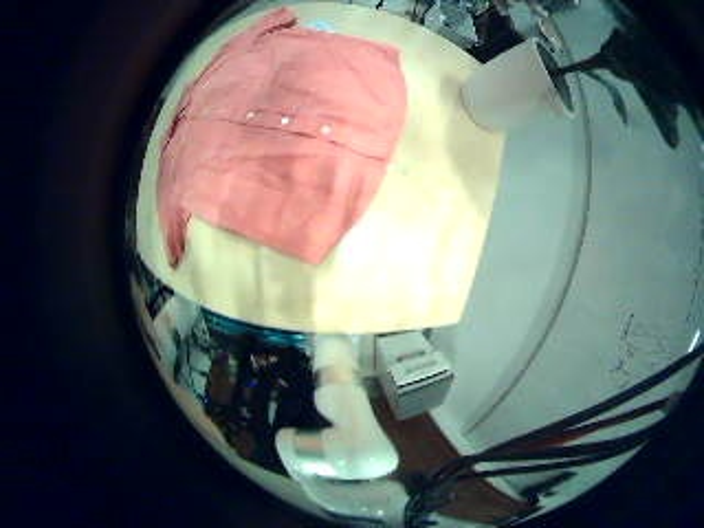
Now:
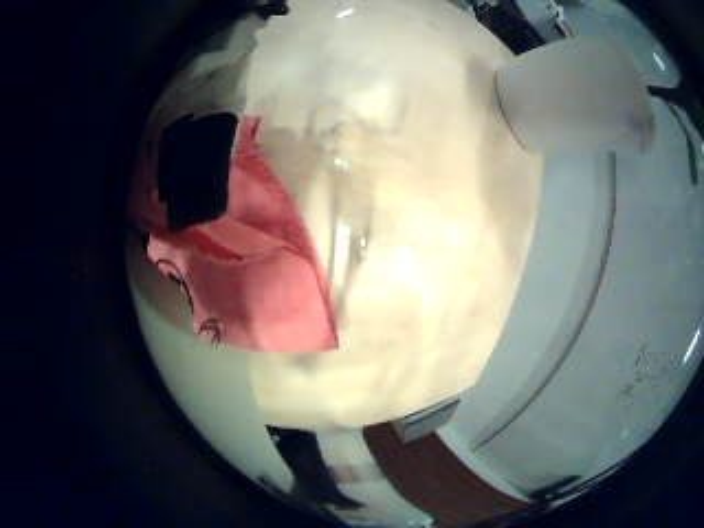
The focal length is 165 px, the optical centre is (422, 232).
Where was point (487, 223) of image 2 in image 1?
[453, 171]
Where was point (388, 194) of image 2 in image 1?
[395, 145]
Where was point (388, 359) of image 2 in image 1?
[386, 247]
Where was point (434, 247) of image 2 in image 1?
[418, 176]
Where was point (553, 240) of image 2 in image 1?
[537, 219]
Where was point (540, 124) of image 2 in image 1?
[486, 112]
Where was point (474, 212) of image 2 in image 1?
[443, 162]
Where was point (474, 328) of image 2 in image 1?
[449, 249]
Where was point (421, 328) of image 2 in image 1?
[409, 228]
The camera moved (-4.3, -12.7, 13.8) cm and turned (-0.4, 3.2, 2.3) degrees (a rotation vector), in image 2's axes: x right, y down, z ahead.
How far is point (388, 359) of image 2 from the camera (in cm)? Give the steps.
Same point in image 1: (386, 247)
Lens distortion: too large to triangulate
Depth: about 16.8 cm
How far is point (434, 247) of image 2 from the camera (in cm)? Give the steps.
Same point in image 1: (418, 176)
Lens distortion: small
Without the rotation = (418, 176) rotated by (0.4, -3.2, -2.3) degrees = (406, 175)
Shift in y = 175 - 247 = -72 px
Pixels from centre = 175 - 232 = -57 px
Depth = (focal length * move down - pixels from centre * move ahead) / shift = (165 * (-12.7) - (-57) * 13.8) / (-72) = (-2095.5 - (-786.6)) / (-72) = -1308.9 / (-72) = 18.2 cm
